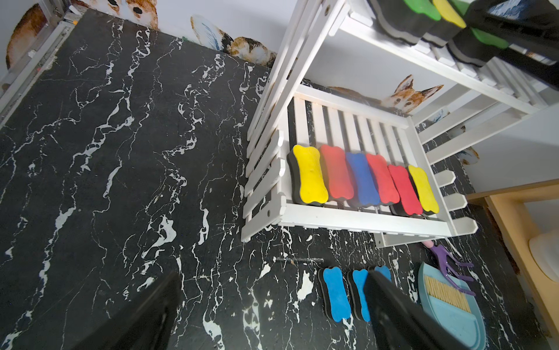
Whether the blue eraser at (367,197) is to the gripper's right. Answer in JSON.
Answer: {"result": true}
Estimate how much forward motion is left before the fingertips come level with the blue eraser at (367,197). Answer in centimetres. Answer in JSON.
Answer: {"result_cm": 14.3}
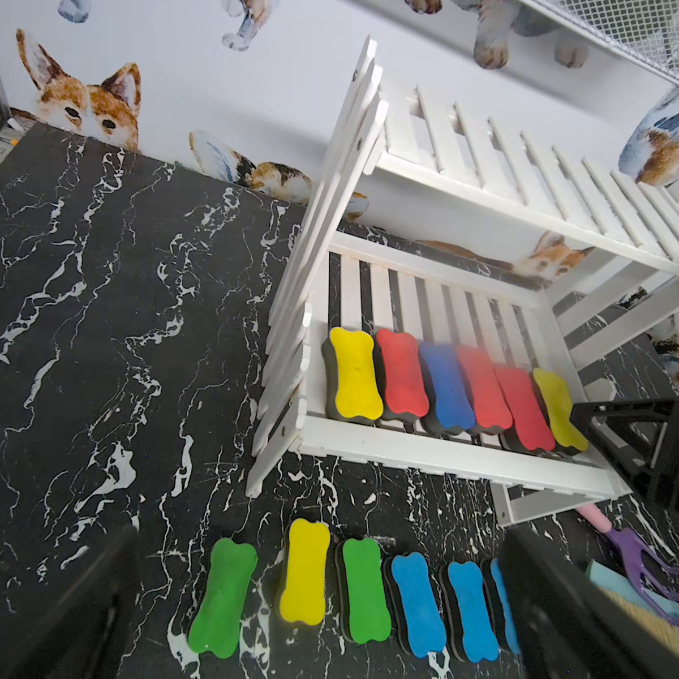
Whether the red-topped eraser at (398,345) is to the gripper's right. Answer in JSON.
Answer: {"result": true}
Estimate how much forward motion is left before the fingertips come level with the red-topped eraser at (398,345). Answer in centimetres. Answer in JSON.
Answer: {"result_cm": 21.1}
